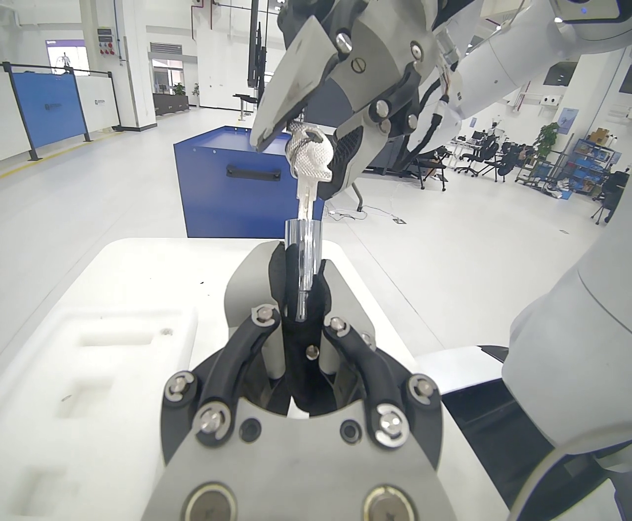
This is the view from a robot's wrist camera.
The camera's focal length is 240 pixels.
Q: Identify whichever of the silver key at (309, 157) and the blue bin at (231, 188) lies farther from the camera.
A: blue bin
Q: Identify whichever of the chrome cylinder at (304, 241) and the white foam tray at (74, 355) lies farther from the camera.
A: white foam tray
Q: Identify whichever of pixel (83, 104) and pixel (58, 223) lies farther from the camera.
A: pixel (83, 104)
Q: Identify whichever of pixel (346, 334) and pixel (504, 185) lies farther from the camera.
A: pixel (504, 185)
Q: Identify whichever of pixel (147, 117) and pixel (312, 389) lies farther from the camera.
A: pixel (147, 117)
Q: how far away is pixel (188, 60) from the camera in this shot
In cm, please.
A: 557.9
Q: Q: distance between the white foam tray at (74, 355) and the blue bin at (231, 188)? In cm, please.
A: 49.0
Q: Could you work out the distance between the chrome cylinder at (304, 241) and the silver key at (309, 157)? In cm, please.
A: 3.9
